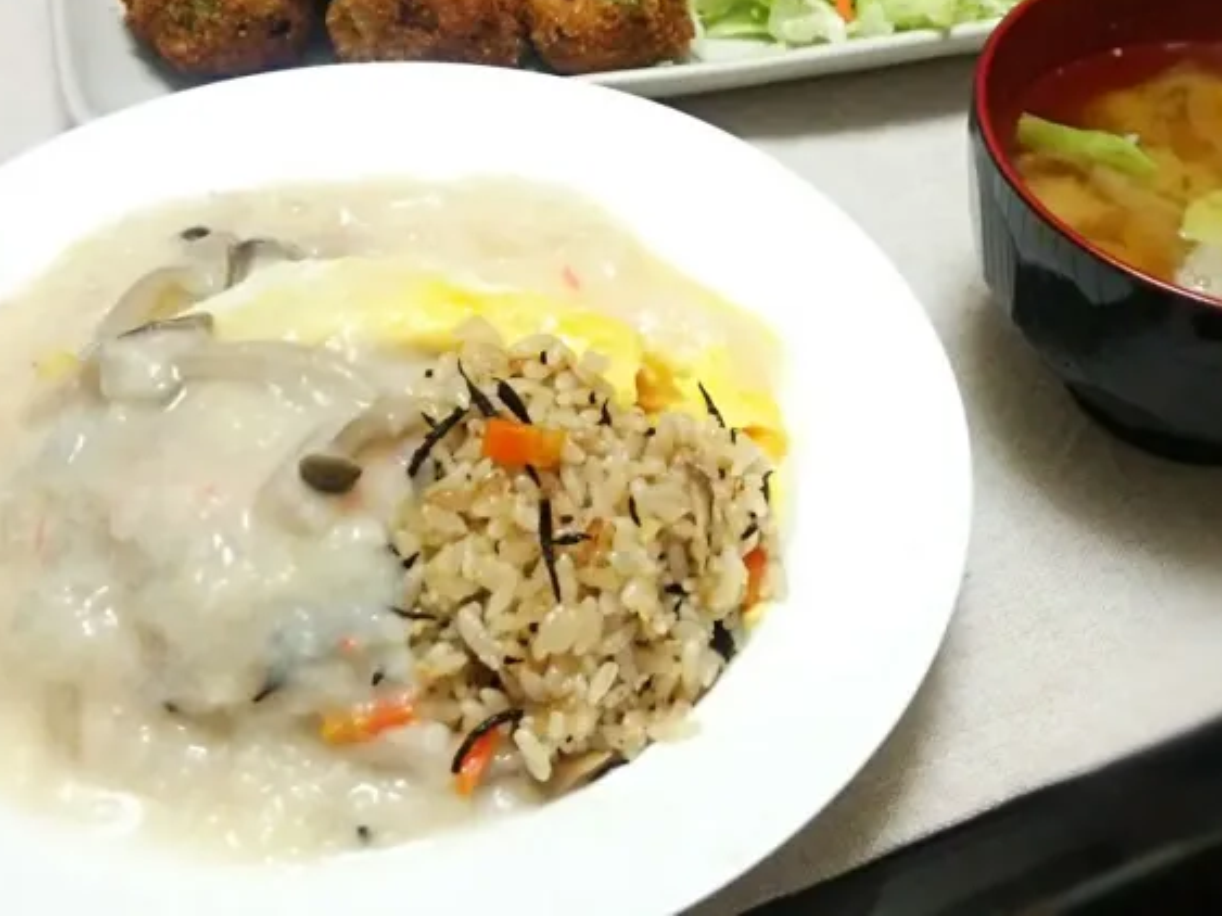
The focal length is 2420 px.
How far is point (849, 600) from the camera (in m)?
0.415
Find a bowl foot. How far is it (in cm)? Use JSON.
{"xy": [1160, 437], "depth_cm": 47.2}
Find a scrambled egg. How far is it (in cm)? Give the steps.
Pixel: (448, 304)
Endpoints: (196, 304), (773, 400)
Size in pixels = √((773 - 196)² + (400 - 304)²) = 585 px
Actual size ≈ 11.1 cm
Distance from the camera = focal length × actual size / size in pixels = 2420 × 11.1 / 585 = 45.9 cm
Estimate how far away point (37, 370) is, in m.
0.453
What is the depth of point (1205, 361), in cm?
43.6
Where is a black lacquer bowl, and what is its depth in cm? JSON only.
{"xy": [1210, 339], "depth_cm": 43.1}
